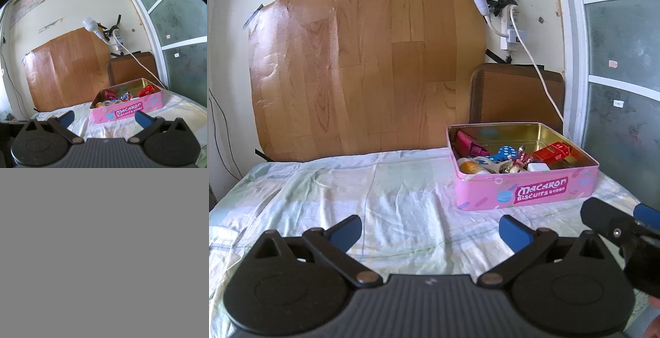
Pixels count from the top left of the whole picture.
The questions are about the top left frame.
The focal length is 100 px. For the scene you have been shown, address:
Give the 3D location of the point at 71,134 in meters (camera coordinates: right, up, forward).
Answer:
(-0.025, -0.033, 0.063)

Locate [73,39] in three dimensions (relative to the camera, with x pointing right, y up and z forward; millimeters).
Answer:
(-230, 355, 600)

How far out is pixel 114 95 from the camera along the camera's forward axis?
58.7 centimetres

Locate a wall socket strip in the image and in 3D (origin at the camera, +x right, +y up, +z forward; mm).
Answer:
(120,40), at (90, 313, 557)

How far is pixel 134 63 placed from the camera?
632mm

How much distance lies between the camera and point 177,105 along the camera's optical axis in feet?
0.97

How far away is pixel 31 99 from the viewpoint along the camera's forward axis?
70.2 centimetres

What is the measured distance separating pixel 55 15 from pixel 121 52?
64.7 centimetres

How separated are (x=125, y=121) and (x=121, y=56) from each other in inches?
18.04

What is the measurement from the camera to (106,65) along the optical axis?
2.111 feet

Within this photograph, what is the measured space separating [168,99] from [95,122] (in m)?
0.33

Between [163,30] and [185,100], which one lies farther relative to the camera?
[163,30]

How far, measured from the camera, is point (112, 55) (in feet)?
2.11

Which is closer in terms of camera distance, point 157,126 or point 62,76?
point 157,126

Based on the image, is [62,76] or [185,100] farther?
[62,76]

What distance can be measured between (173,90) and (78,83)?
0.67 meters

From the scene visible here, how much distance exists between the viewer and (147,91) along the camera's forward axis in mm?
452

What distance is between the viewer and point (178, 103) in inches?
11.82
